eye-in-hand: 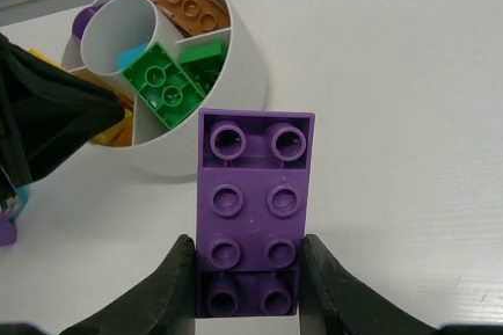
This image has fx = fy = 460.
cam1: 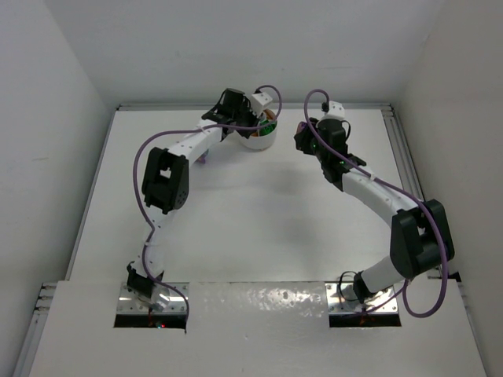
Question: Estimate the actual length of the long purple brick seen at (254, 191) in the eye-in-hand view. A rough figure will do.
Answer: Roughly 6 cm

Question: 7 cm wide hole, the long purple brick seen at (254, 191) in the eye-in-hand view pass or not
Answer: Yes

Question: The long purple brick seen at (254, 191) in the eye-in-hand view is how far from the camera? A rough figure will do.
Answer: Roughly 13 cm

